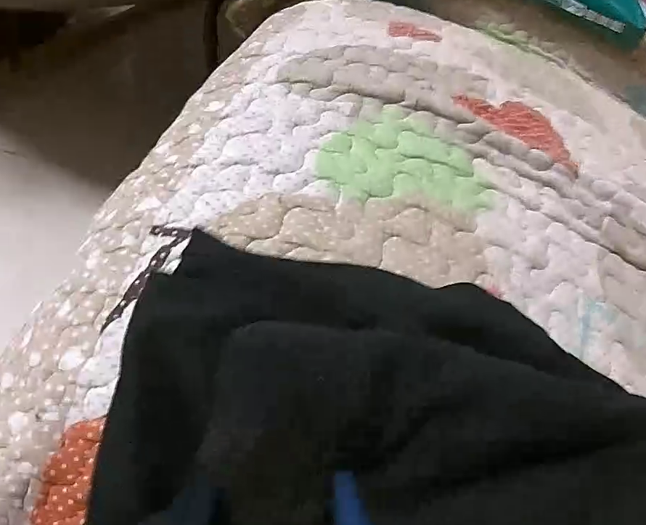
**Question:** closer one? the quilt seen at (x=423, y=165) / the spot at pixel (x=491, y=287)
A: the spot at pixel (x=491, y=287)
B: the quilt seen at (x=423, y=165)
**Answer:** A

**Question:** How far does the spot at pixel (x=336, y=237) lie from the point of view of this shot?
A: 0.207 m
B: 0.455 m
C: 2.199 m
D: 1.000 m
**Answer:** A

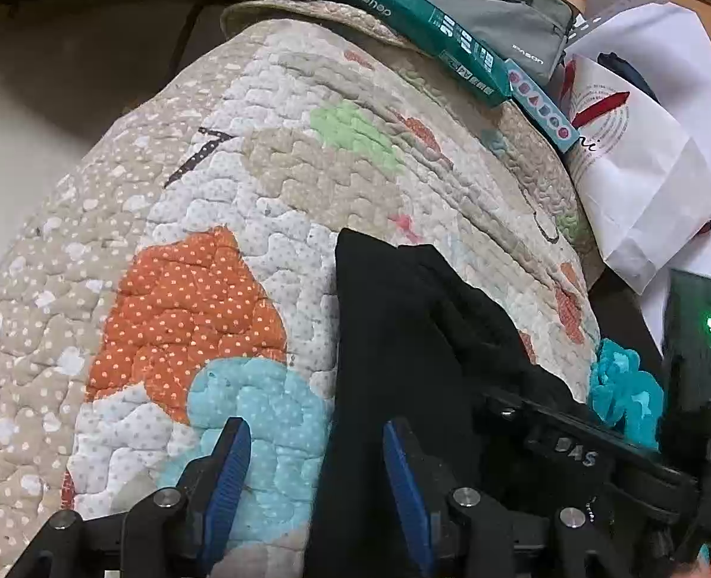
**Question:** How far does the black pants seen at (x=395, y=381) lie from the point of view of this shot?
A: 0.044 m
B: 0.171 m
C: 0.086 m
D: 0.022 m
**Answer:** B

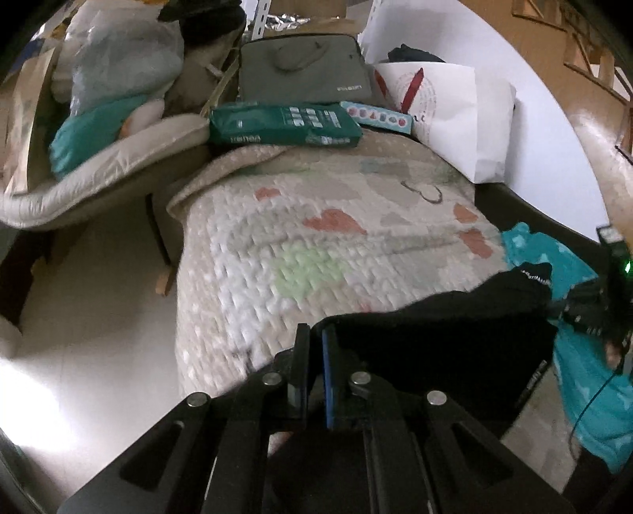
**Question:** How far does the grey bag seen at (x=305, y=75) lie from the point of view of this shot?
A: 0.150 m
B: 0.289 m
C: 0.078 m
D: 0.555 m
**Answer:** D

